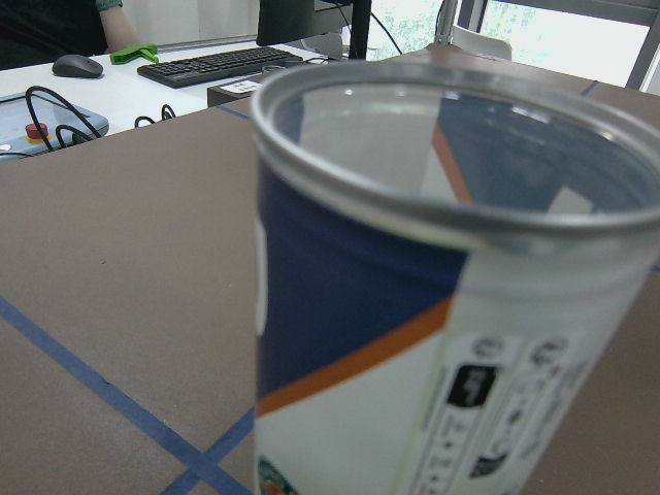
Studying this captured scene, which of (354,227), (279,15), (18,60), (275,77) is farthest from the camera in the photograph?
(18,60)

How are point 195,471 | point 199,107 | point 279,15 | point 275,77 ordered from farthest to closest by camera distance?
point 199,107 > point 279,15 > point 195,471 > point 275,77

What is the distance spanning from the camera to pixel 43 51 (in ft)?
4.149

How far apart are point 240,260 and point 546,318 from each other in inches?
12.23

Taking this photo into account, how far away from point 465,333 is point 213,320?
258 millimetres

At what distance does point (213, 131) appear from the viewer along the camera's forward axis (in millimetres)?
617

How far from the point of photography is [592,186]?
0.550 ft

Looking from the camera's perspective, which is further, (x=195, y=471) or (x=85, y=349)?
(x=85, y=349)

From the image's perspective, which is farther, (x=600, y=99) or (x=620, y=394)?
(x=600, y=99)

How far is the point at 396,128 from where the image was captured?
16.7cm

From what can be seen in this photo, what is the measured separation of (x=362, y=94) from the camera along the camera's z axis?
0.167 meters

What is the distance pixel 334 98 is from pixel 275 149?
6.1 centimetres

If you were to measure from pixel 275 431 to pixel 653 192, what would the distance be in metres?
0.161

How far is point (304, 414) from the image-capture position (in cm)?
17.2

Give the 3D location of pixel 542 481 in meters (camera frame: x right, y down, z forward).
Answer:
(0.115, 0.126, 0.259)

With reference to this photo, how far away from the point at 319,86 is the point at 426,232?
0.274 ft

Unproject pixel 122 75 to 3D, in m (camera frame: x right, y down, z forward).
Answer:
(-0.478, -0.400, 1.100)

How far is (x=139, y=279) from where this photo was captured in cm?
36.4

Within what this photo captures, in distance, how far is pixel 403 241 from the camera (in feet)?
0.325

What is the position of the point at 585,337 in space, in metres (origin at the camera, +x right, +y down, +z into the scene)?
(0.066, 0.023, 0.124)

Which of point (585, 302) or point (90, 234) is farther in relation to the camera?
point (90, 234)

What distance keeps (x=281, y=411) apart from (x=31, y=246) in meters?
0.308

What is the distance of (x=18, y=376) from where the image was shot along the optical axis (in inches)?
11.05
